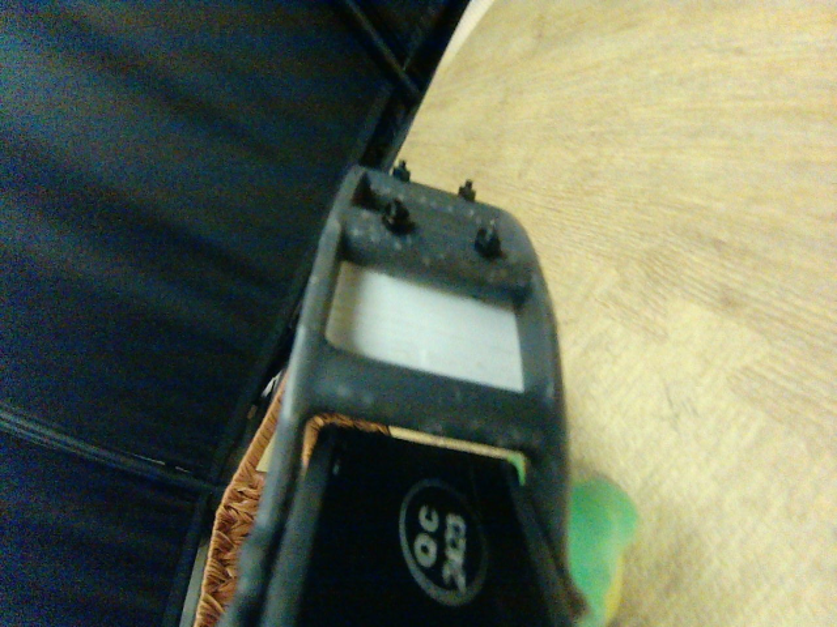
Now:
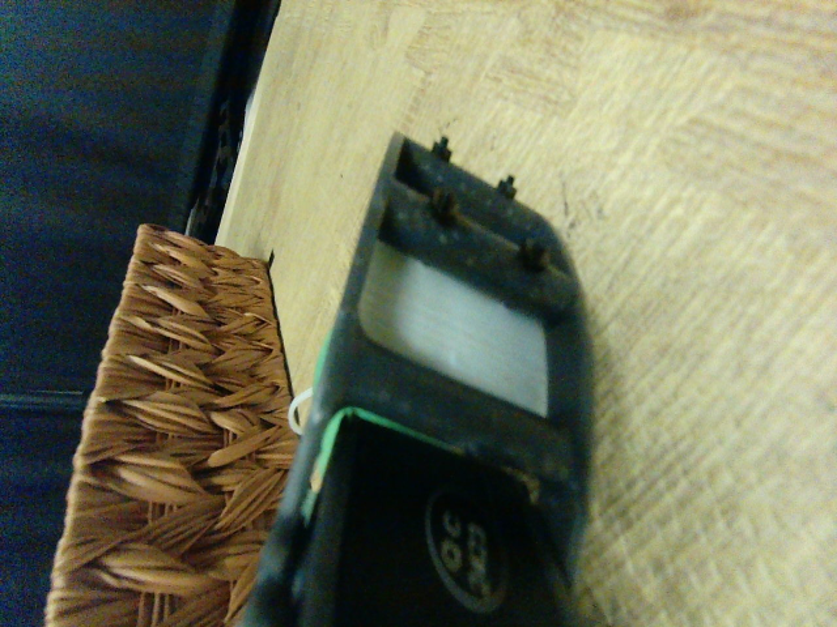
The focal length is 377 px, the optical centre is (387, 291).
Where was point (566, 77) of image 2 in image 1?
[660, 320]
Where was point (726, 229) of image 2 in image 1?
[772, 434]
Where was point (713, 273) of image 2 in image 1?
[768, 458]
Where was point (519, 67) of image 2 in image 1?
[622, 302]
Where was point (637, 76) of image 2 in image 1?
[707, 332]
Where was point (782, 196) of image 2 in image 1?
[799, 420]
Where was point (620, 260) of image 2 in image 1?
[712, 444]
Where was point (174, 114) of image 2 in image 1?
[284, 253]
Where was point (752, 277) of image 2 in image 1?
[789, 463]
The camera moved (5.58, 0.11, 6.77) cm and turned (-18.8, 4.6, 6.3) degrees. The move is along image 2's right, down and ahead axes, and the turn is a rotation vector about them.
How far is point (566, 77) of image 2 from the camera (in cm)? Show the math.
Same point in image 1: (660, 320)
Lens distortion: small
With the camera's turn undone = (660, 320) rotated by (18.8, -4.6, -6.3) degrees = (621, 167)
Parallax in y = 167 − 77 = 90 px
Pixels from centre = 167 − 291 = -124 px
Depth = (focal length × move down − pixels from centre × move ahead) ÷ parallax = (377 × 0.11 − (-124) × 6.77) ÷ 90 = (41.47 − (-839.48)) ÷ 90 = 880.95 ÷ 90 = 9.8 cm
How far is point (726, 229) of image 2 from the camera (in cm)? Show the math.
Same point in image 1: (772, 434)
Lens distortion: too large to triangulate
Depth ≈ 6.2 cm
